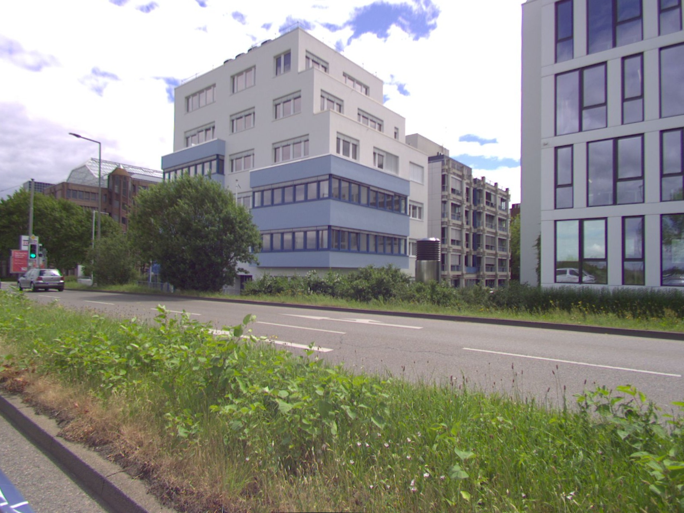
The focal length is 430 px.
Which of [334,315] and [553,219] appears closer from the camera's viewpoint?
[334,315]

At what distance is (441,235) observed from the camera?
2301 inches

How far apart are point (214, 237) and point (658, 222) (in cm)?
1941

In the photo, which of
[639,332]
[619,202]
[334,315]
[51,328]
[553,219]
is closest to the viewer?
[51,328]

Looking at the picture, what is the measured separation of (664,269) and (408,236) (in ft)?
73.0

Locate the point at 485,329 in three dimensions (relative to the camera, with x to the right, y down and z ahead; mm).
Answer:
(3286, 1632, 9978)

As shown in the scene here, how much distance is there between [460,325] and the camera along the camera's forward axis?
10547 mm

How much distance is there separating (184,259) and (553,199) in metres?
17.8

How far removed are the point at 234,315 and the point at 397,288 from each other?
9566 mm

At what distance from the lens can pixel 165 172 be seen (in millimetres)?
45079

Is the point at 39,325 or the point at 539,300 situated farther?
the point at 539,300

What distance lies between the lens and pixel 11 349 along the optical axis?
5.68 meters

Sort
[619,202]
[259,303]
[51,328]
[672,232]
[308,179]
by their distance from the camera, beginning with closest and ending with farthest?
[51,328] < [259,303] < [672,232] < [619,202] < [308,179]

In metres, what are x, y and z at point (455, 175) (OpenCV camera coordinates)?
(16.04, -11.16, 61.16)

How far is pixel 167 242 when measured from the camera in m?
20.5

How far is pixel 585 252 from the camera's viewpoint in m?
20.5

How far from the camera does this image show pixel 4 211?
66767 millimetres

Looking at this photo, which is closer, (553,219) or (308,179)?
(553,219)

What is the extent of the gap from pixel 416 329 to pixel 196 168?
37.1m

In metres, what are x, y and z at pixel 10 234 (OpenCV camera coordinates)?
(-50.90, -3.33, 63.13)

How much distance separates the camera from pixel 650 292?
18.5 meters

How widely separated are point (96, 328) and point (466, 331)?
736cm

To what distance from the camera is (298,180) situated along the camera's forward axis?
107ft
